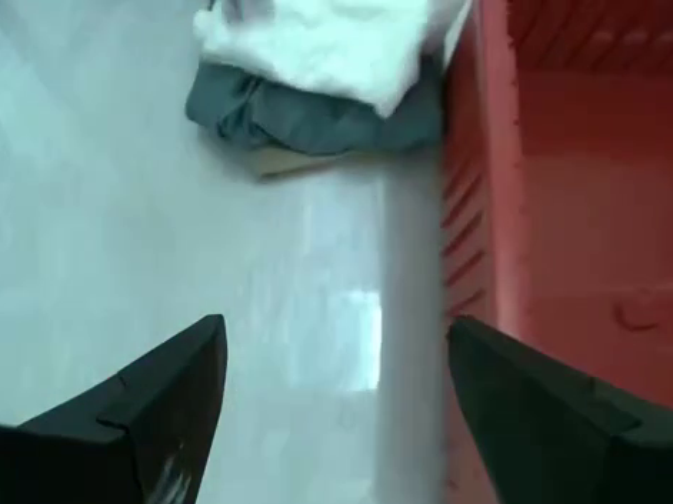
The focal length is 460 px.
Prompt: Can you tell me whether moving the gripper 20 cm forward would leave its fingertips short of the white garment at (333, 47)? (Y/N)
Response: Y.

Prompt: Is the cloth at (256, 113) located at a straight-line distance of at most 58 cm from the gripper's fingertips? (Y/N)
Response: Y.

